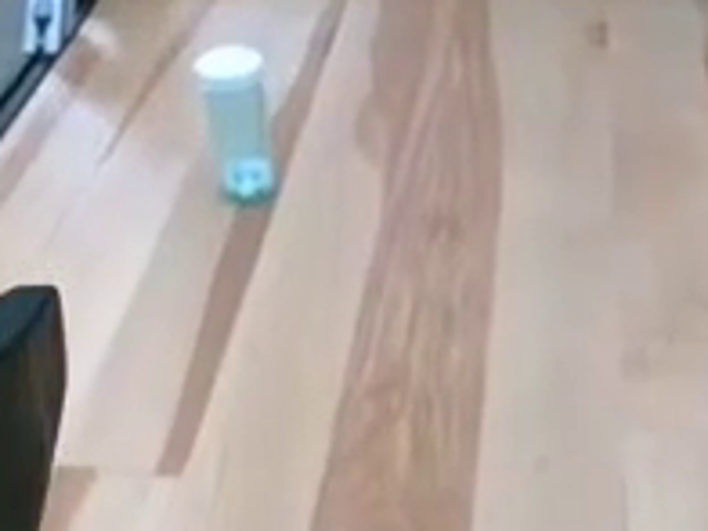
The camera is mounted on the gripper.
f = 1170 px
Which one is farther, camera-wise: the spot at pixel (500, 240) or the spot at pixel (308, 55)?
The spot at pixel (308, 55).
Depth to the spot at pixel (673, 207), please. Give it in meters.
0.455 meters.
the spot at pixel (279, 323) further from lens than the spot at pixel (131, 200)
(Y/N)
N.
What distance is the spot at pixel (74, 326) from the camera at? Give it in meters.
0.433 meters.
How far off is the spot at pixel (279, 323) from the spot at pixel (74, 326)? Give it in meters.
0.077 meters.
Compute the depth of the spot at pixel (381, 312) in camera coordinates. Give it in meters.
0.424 meters.
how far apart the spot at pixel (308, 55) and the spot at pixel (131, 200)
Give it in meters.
0.134 meters.
